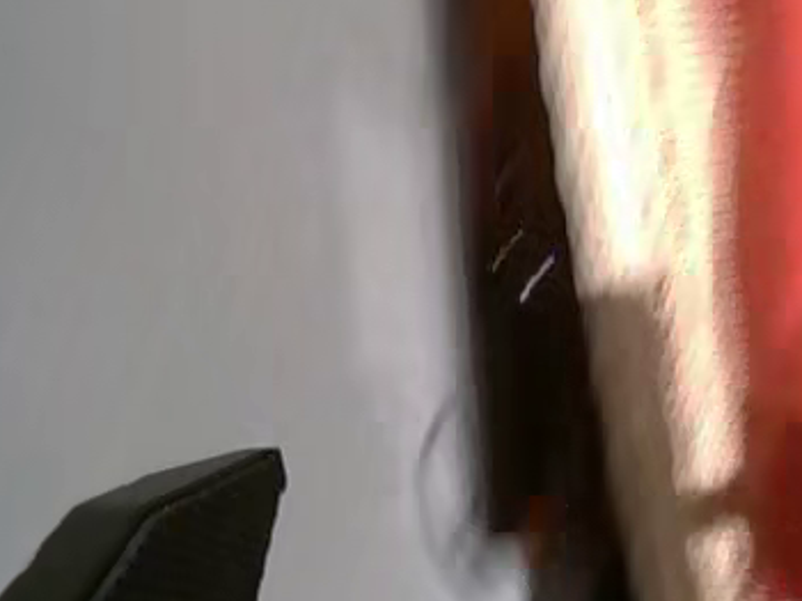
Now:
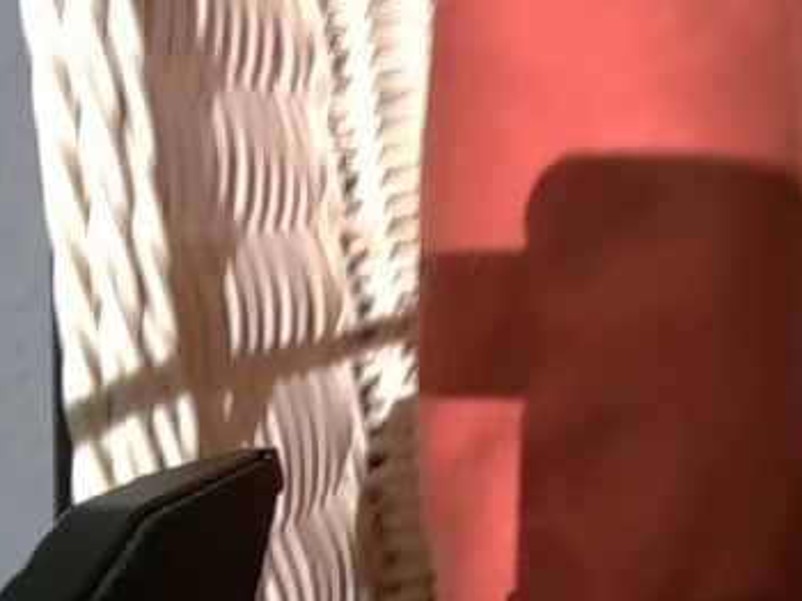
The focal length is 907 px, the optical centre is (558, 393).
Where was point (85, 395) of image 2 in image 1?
[645, 258]
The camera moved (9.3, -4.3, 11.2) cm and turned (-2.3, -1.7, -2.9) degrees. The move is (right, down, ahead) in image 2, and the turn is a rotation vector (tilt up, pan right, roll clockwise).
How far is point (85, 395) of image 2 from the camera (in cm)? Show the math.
In image 1: (645, 258)
Lens distortion: small
Corrected for the turn = (645, 258) rotated by (2.3, 1.7, 2.9) degrees = (681, 225)
Disparity in x = 681 - 85 = 596 px
Pixels from centre = 681 - 558 = 123 px
Depth = (focal length * move right - pixels from centre * move ahead) / disparity = (907 * 9.3 - 123 * 11.2) / 596 = (8435.1 - 1377.6) / 596 = 7057.5 / 596 = 11.8 cm
